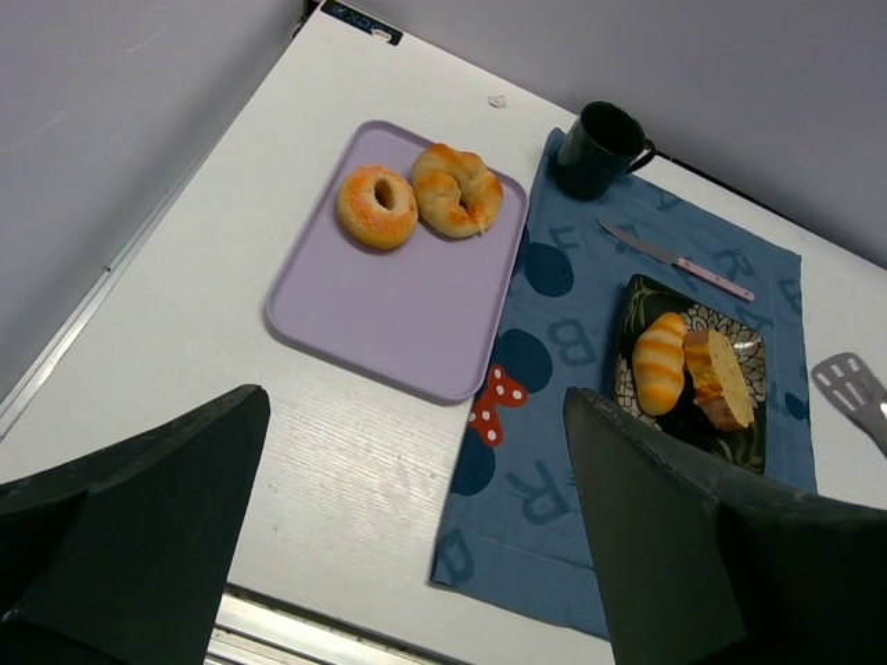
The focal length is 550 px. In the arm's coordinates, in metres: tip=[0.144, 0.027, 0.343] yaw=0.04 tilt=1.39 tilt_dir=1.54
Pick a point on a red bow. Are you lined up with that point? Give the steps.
Red bow: pixel (503, 391)
Going straight down, the gripper lands at: (290, 547)
Offset right in the image: about 0.189 m
Offset up in the image: about 0.155 m
Image right, in the arm's axes = (cos(yaw), sin(yaw)) = (cos(0.04), sin(0.04)) = (0.999, 0.040)
Image up, in the arm's axes = (-sin(yaw), cos(yaw)) = (-0.040, 0.999)
Move = offset right * image right + offset up * image up = 0.189 * (0.999, 0.040) + 0.155 * (-0.040, 0.999) = (0.183, 0.162) m
New position = tip + move = (0.144, 0.027) + (0.183, 0.162) = (0.327, 0.189) m
Length of the move = sqrt(0.183^2 + 0.162^2) = 0.244 m
Lined up (within 0.02 m)? 0.244 >= 0.02, so no
